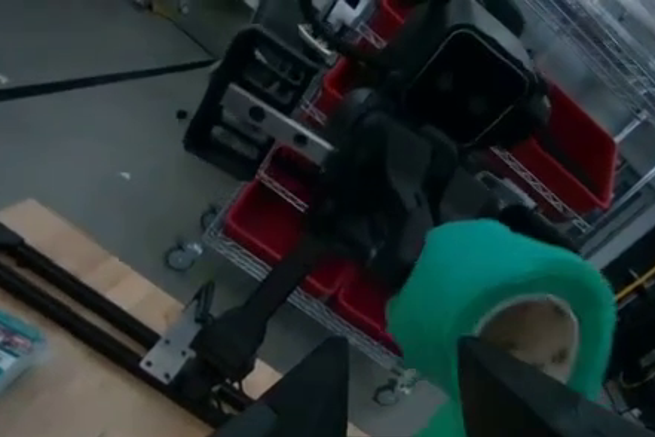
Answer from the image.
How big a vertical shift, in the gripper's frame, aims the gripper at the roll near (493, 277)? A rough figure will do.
The TCP, moving up or down in the tool frame to center on the roll near (493, 277), needs to go 10 millimetres up.
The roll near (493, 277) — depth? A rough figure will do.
Along the camera's viewing axis, the roll near (493, 277) is 128 millimetres out.
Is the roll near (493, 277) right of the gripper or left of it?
Relative to the gripper, the roll near (493, 277) is on the right.
